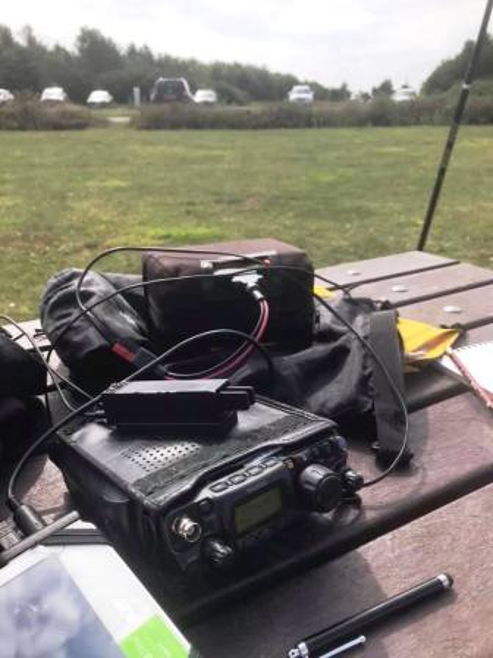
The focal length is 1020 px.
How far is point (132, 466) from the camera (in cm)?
61.1
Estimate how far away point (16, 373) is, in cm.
73.7
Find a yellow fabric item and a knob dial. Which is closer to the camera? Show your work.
Yellow fabric item: pixel (424, 340), depth ~ 90.6 cm
Knob dial: pixel (320, 488), depth ~ 61.2 cm
Compare the depths: 61.2 < 90.6
Closer to the camera: knob dial
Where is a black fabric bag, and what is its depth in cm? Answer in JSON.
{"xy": [297, 373], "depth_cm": 79.4}
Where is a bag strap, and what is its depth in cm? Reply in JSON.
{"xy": [383, 389], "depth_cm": 76.8}
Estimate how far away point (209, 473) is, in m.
0.594
